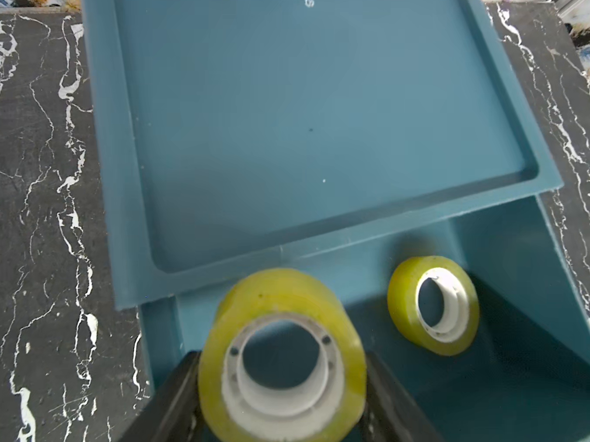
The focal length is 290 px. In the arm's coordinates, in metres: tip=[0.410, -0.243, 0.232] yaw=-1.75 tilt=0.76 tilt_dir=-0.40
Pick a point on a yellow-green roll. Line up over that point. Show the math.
Yellow-green roll: pixel (281, 288)
Going straight down, the gripper lands at: (241, 312)
Gap right in the image ≈ -0.003 m
Gap up in the image ≈ 0.024 m
Image right, in the arm's axes = (cos(yaw), sin(yaw)) = (cos(-1.75), sin(-1.75)) = (-0.178, -0.984)
Image up, in the arm's axes = (-sin(yaw), cos(yaw)) = (0.984, -0.178)
Move = gap right × image right + gap up × image up = -0.003 × (-0.178, -0.984) + 0.024 × (0.984, -0.178) = (0.024, -0.001) m
Goal = tip + move = (0.410, -0.243) + (0.024, -0.001) = (0.434, -0.244) m
Length of the move = √(0.024² + (-0.001)²) = 0.024 m
Lined up before moving (within 0.02 m)? 0.024 ≥ 0.02, so no
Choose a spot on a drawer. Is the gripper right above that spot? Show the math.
Drawer: pixel (554, 288)
Going straight down, the gripper lands at: (241, 312)
Gap right in the image ≈ 0.136 m
Gap up in the image ≈ 0.022 m
Image right, in the arm's axes = (cos(yaw), sin(yaw)) = (cos(-1.75), sin(-1.75)) = (-0.178, -0.984)
Image up, in the arm's axes = (-sin(yaw), cos(yaw)) = (0.984, -0.178)
Move = gap right × image right + gap up × image up = 0.136 × (-0.178, -0.984) + 0.022 × (0.984, -0.178) = (-0.003, -0.138) m
Goal = tip + move = (0.410, -0.243) + (-0.003, -0.138) = (0.407, -0.381) m
Length of the move = √((-0.003)² + (-0.138)²) = 0.138 m
Lined up (within 0.02 m)? 0.138 ≥ 0.02, so no
